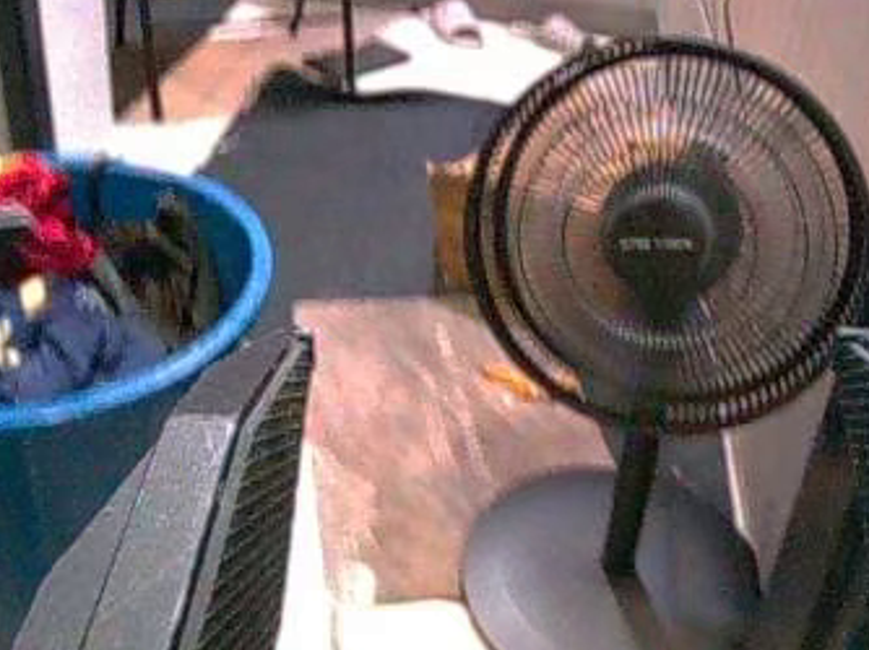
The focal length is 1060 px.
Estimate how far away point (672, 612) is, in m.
1.05
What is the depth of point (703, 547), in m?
1.14
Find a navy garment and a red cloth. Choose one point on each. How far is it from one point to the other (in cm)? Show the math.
Navy garment: at (55, 352), depth ≈ 64.9 cm
Red cloth: at (55, 248), depth ≈ 71.2 cm
Difference in the image plane ≈ 6.7 cm
Depth difference = 71.2 − 64.9 = 6.3 cm
Straight-line distance = √(difference in the image plane² + depth difference²) = √(6.7² + 6.3²) = 9.2 cm
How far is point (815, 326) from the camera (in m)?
0.80
